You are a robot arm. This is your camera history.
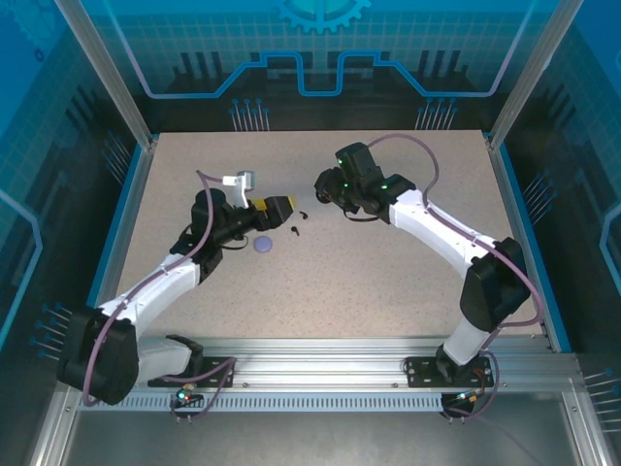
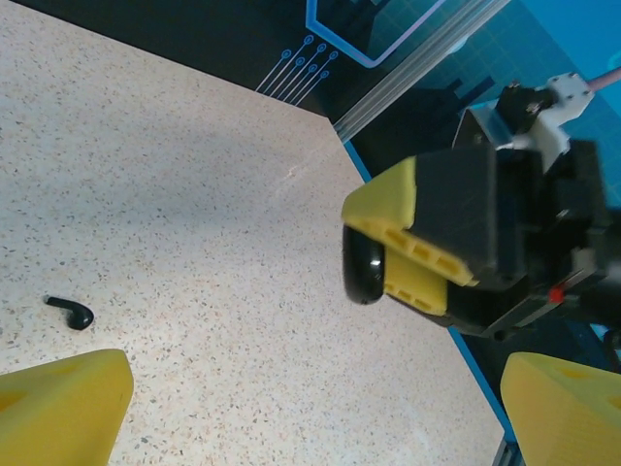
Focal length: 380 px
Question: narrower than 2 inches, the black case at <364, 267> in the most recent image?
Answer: yep

